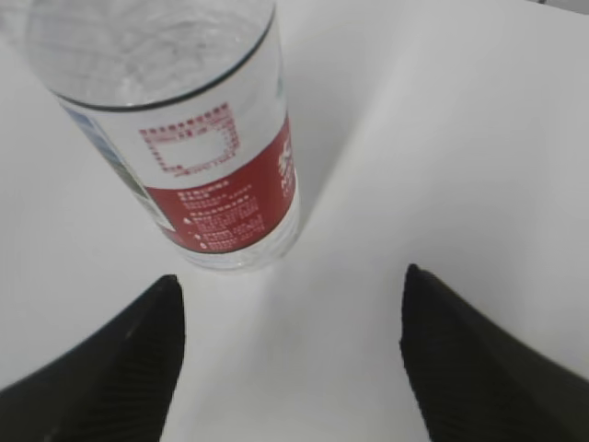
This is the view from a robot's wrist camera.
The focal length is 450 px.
Ranking pixel (515, 135) and pixel (238, 428) by distance from the camera, which comes out farther? Answer in a sentence. Answer: Given pixel (515, 135) and pixel (238, 428), the farther one from the lens is pixel (515, 135).
Order pixel (145, 224) and pixel (356, 359) by distance to the camera: which is closest? Answer in a sentence. Answer: Pixel (145, 224) and pixel (356, 359) differ in depth, and the closer of them is pixel (356, 359).
In terms of distance to the camera, which is greater: pixel (259, 382) or pixel (512, 217)? Answer in a sentence. Answer: Of the pair pixel (259, 382) and pixel (512, 217), the one farther out is pixel (512, 217).
Tell me the distance from the camera to pixel (448, 136). Answer in a sentence. Answer: Looking through the camera, pixel (448, 136) is about 9.9 inches away.
